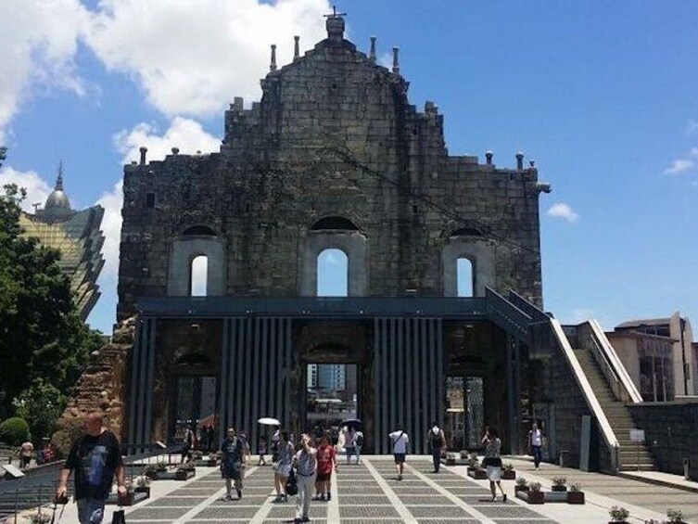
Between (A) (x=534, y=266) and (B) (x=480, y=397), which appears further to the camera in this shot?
(B) (x=480, y=397)

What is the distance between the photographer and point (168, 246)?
113 ft

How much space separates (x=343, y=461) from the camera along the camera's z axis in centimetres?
2659

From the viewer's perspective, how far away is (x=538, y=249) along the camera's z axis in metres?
34.4

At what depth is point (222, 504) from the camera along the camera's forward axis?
1538cm

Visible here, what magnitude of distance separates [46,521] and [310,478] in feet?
15.5

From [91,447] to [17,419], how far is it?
32.9 metres

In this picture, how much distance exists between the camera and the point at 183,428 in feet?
140

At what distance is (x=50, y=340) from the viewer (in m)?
33.0

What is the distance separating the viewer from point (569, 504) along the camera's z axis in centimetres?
1480

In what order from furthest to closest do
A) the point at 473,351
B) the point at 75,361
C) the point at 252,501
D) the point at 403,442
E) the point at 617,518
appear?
the point at 75,361 > the point at 473,351 > the point at 403,442 > the point at 252,501 > the point at 617,518

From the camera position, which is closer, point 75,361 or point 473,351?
point 473,351

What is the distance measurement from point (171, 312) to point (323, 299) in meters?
5.98

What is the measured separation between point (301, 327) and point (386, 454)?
6.03 meters

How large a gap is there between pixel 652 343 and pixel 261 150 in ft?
71.5

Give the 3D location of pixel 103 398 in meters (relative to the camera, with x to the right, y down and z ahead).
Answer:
(-8.77, 4.86, 28.15)

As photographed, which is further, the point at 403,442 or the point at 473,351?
the point at 473,351

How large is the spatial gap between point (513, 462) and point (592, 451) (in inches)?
164

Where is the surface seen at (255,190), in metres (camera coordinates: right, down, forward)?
(-4.15, -3.17, 34.86)

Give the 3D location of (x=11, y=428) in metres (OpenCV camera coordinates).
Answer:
(-15.81, 7.82, 37.05)

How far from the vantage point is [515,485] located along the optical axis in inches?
654

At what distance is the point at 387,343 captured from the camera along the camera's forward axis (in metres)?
30.1

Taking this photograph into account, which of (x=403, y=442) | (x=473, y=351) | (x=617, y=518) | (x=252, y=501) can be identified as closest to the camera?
(x=617, y=518)
